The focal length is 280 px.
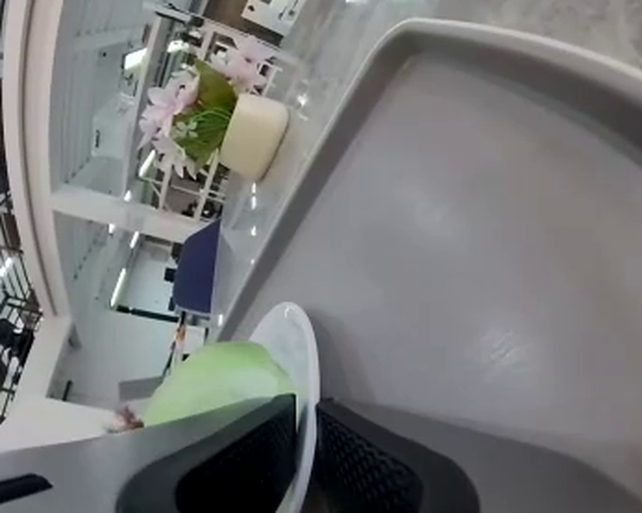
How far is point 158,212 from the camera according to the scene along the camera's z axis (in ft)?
9.135

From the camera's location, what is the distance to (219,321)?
464 millimetres

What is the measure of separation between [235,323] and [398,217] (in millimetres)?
220

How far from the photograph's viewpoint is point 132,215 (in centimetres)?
265.3

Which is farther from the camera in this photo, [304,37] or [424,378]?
[304,37]

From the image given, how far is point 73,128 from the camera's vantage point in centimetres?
222.8

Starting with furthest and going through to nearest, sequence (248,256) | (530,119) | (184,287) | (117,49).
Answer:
(117,49) > (184,287) > (248,256) > (530,119)

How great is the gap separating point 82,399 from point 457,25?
5.355 m

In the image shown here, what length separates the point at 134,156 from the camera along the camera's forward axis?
7.730 feet

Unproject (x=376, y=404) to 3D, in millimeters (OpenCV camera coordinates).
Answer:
(23, 60, 105)

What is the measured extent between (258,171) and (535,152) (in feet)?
1.291

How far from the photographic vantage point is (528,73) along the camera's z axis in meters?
0.071

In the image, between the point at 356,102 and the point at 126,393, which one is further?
the point at 126,393

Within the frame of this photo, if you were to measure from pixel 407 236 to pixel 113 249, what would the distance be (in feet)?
16.641

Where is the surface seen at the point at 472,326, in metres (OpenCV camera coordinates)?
(0.047, 0.022, 0.080)

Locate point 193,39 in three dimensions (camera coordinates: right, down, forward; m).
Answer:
(-1.005, -1.770, 1.821)

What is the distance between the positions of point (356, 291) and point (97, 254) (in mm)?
5199

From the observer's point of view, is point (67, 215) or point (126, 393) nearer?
point (126, 393)

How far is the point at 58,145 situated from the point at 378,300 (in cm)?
340.7

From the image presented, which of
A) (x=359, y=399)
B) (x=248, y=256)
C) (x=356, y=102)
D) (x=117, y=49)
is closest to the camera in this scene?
(x=359, y=399)

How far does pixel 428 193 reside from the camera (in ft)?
0.357

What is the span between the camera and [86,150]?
272.7 cm

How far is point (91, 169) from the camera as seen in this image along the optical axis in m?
3.021
